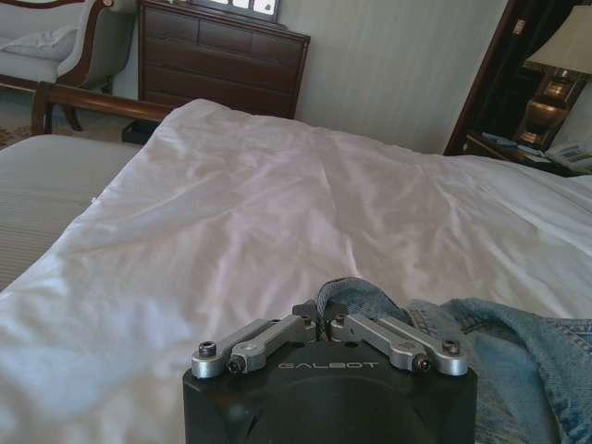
- Tell me whether the spot at 172,323 is closer to the camera than the spot at 173,426.
- no
- Please tell me the depth of the spot at 460,33 as seen from the camera. (Unit: centimeters) A rough figure will do. Don't use digits.
- three hundred eight centimetres
- what's the real distance the spot at 173,426 to the spot at 172,323
(Unit: centimeters) A rough figure will do. Don't use digits.
- twelve centimetres
- How much is the distance from the spot at 240,67 to the spot at 400,272? (Unit: centimeters) A rough figure will do. Don't use digits.
- two hundred forty-one centimetres
- what is distance of the spot at 400,272 to the camera
(Unit: centimeters) A rough figure will do. Don't use digits.
- sixty-two centimetres
